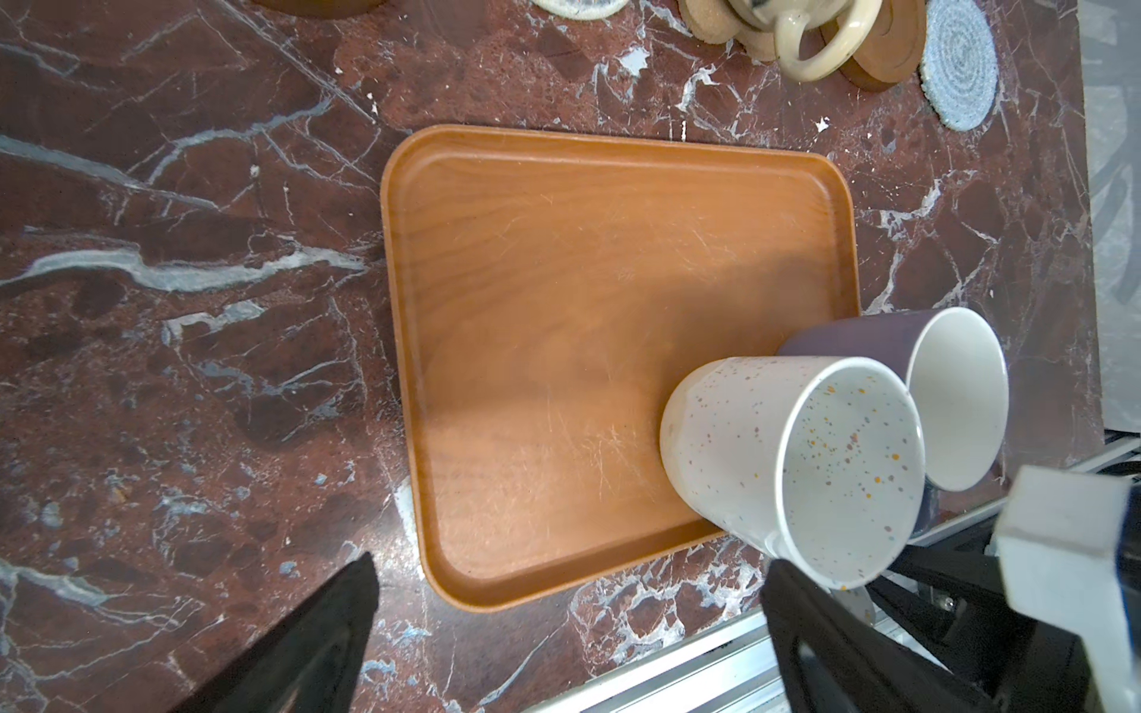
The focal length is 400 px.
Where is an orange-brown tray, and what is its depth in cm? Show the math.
Pixel: (587, 309)
Opposite edges: (610, 138), (649, 559)
Apparent size = √((649 - 610)² + (559 - 138)²) = 423 px
Physical size ≈ 22.5 cm
Distance from the camera = focal length · physical size / apparent size = 400 · 22.5 / 423 = 21.3 cm
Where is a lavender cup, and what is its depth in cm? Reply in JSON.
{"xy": [951, 396], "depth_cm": 23.5}
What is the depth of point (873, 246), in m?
0.316
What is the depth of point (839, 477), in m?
0.211
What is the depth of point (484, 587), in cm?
20.5
